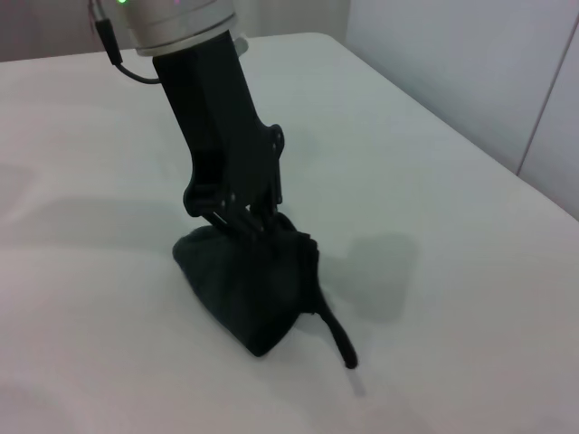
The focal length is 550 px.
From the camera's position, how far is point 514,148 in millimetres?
604

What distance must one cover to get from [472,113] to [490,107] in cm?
2.9

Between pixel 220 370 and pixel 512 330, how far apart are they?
207mm

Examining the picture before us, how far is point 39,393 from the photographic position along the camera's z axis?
0.32m

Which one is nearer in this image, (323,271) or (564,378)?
(564,378)

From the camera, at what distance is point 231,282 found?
0.39 m

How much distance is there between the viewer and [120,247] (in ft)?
1.40

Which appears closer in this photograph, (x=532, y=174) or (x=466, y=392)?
(x=466, y=392)

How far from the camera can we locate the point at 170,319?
1.226ft

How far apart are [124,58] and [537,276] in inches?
21.33

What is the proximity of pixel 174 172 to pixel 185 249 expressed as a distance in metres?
0.12

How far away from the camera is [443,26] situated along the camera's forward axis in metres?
0.66

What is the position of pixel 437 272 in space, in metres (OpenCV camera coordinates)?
(0.111, 0.042, 0.432)

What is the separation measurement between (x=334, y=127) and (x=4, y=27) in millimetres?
806

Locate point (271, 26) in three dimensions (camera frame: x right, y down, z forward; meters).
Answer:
(-0.048, -0.391, 1.119)

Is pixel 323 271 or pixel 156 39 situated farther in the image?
pixel 323 271

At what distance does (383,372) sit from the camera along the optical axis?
0.35m

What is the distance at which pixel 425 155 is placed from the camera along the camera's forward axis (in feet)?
1.86

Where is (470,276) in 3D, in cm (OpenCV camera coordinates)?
(13.8, 4.5, 43.2)

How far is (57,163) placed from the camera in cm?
50.5

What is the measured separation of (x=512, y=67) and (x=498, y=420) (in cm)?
39.3

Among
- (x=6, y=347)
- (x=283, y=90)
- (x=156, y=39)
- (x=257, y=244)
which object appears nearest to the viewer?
(x=156, y=39)

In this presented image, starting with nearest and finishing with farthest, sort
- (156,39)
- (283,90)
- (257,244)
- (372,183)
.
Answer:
(156,39), (257,244), (372,183), (283,90)
